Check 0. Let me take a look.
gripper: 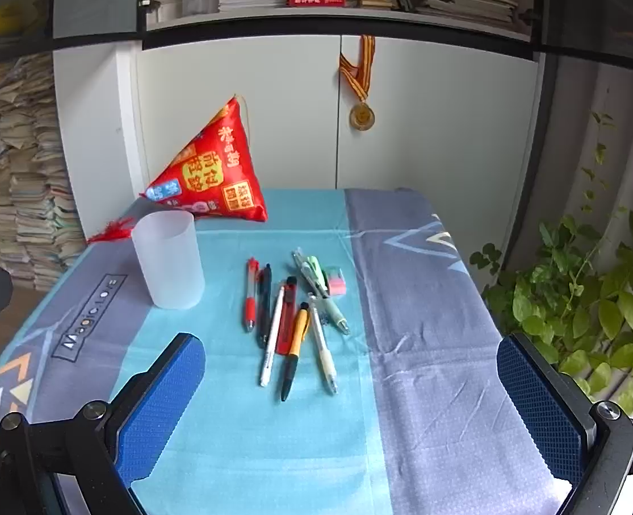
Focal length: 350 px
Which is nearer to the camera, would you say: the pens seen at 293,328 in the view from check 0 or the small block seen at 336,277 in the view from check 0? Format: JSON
{"estimate": "pens"}
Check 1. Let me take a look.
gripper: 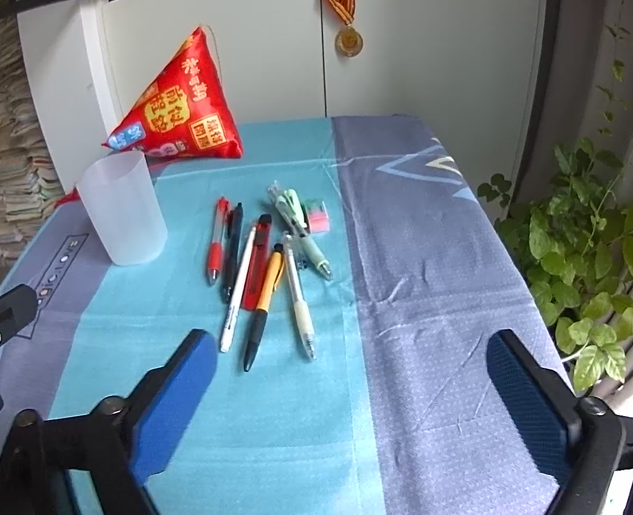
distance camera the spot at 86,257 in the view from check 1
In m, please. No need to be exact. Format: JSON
{"estimate_m": 0.34}
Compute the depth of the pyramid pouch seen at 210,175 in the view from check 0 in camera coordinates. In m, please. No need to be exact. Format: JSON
{"estimate_m": 0.52}
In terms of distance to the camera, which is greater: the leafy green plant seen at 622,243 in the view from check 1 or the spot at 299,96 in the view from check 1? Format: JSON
{"estimate": "spot at 299,96 in the view from check 1"}
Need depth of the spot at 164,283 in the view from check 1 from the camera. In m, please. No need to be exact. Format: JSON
{"estimate_m": 0.30}
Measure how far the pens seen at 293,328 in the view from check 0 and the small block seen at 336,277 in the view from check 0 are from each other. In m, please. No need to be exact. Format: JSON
{"estimate_m": 0.10}
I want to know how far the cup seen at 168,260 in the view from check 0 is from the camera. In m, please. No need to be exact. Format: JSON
{"estimate_m": 0.35}
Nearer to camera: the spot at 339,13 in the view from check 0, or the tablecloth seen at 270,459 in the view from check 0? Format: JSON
{"estimate": "tablecloth seen at 270,459 in the view from check 0"}
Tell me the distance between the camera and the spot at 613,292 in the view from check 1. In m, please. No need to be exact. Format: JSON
{"estimate_m": 0.46}
